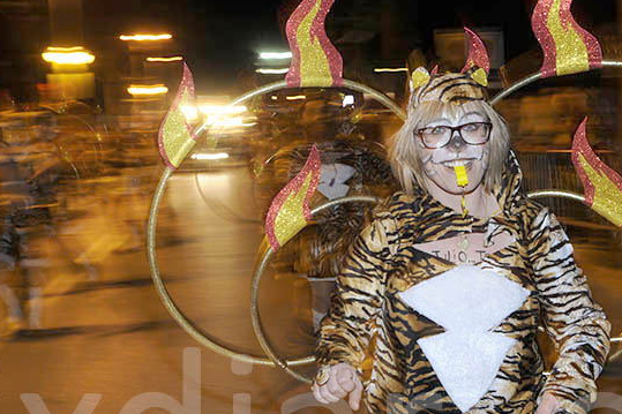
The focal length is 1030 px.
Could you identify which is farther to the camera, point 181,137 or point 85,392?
point 85,392

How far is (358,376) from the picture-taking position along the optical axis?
106 inches

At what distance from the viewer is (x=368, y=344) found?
109 inches

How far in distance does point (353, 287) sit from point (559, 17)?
3.38ft

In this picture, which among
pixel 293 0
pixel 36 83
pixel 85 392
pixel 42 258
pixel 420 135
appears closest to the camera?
pixel 420 135

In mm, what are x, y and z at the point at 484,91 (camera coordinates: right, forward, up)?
(465, 2752, 309)

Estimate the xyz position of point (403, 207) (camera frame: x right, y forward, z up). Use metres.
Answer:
(0.25, 2.78, 0.00)

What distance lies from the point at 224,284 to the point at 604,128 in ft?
19.1

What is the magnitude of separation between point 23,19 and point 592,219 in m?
13.3

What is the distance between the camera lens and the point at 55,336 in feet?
27.9

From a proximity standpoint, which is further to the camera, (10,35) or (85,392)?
(10,35)

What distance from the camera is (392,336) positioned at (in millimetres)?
2682

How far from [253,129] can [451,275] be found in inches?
483

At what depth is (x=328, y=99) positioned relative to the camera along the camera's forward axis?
7.76 m

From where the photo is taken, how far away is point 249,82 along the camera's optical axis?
11176 millimetres

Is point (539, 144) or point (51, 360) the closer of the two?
point (51, 360)

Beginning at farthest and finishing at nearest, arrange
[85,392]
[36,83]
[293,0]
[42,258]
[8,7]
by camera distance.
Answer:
[36,83] → [8,7] → [42,258] → [85,392] → [293,0]

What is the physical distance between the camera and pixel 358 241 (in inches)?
109

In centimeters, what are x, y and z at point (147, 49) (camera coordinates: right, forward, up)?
(-508, 3216, 490)

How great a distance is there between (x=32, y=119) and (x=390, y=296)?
267 inches

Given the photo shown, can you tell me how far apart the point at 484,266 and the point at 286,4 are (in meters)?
2.47

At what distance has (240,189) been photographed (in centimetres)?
2213

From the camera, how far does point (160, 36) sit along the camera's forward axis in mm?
34104
